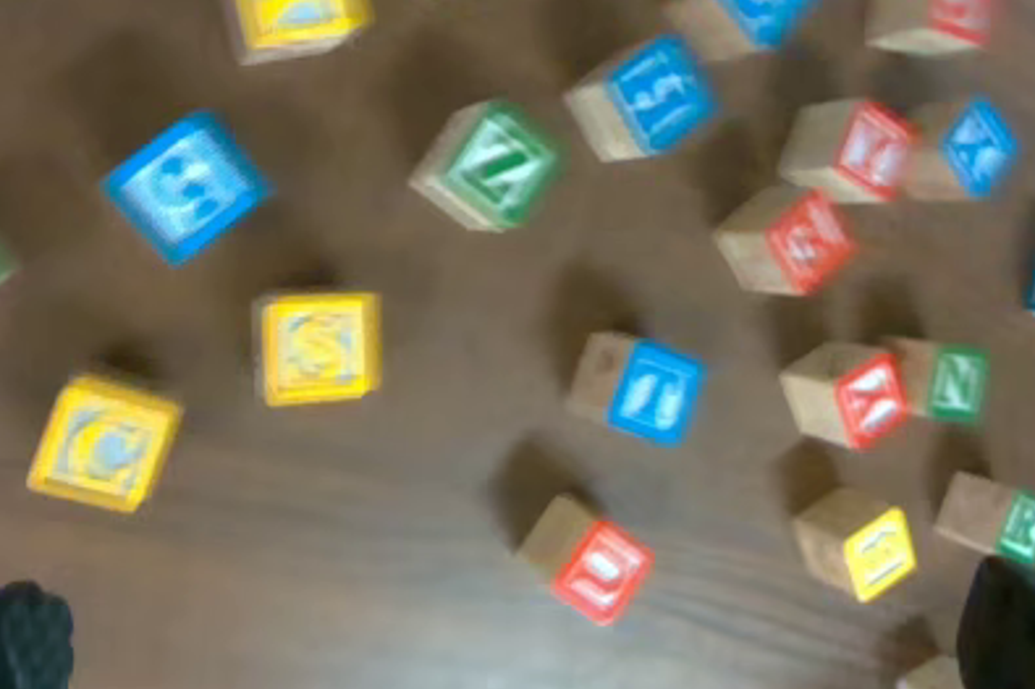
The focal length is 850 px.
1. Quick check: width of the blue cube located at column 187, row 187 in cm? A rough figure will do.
4 cm.
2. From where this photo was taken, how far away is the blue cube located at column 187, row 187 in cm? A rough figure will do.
24 cm.
